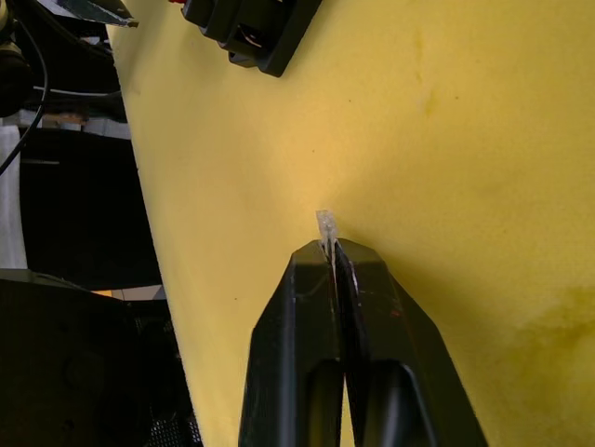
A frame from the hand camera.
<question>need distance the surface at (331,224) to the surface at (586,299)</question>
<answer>0.060 m</answer>
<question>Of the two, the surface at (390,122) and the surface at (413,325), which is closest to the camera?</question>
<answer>The surface at (413,325)</answer>
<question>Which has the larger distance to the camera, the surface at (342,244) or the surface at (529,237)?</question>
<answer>The surface at (342,244)</answer>
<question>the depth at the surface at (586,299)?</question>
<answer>0.063 m</answer>
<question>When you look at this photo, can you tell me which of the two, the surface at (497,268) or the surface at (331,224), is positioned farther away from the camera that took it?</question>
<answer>The surface at (331,224)</answer>
